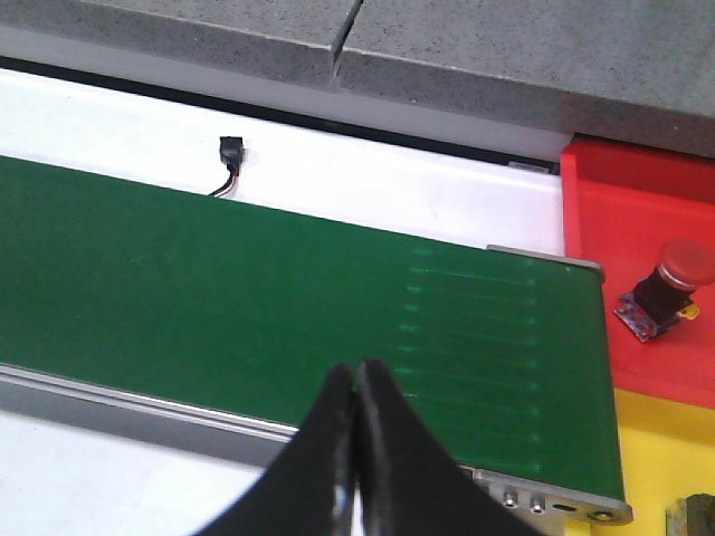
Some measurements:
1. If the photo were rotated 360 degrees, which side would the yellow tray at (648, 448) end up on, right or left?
Right
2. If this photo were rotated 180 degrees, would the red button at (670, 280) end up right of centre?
No
